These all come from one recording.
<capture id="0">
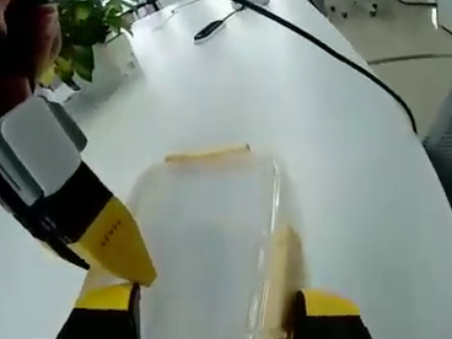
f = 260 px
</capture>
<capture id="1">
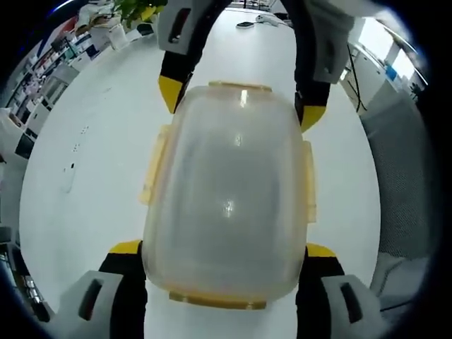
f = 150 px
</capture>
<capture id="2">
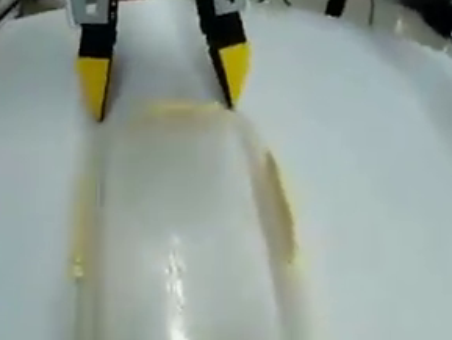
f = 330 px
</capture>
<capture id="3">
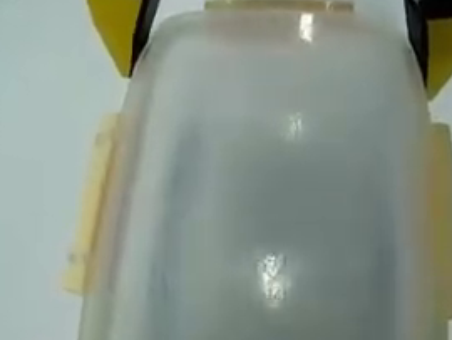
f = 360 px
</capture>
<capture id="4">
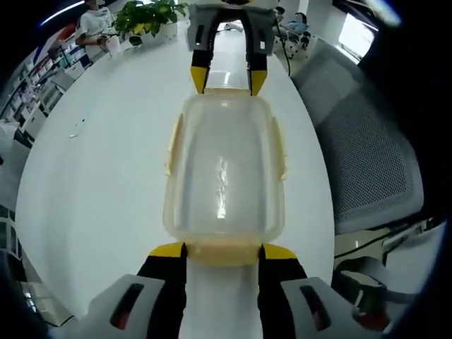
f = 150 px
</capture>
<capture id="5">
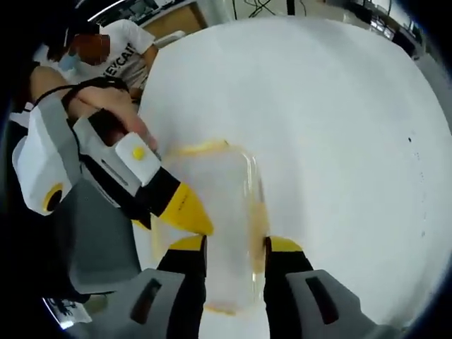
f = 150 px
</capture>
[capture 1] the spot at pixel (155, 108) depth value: 21.1 cm
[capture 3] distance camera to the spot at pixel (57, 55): 25.2 cm
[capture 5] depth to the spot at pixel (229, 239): 19.3 cm
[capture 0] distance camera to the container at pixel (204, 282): 18.9 cm
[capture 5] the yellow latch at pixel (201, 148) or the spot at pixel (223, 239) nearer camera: the spot at pixel (223, 239)
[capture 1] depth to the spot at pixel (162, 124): 19.8 cm
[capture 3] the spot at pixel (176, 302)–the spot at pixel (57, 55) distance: 24.5 cm
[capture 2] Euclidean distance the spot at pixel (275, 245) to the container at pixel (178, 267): 5.6 cm
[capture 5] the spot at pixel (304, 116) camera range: 19.6 cm
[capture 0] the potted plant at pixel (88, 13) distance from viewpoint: 44.0 cm
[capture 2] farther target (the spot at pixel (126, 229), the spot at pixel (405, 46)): the spot at pixel (405, 46)
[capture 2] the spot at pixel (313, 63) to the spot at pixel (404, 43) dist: 27.7 cm
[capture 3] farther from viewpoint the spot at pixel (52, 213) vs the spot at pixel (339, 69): the spot at pixel (52, 213)
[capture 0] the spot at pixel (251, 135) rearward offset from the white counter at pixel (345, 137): 4.9 cm
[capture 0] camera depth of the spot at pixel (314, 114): 27.6 cm
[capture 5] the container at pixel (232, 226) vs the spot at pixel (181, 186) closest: the spot at pixel (181, 186)
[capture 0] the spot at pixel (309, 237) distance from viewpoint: 18.7 cm
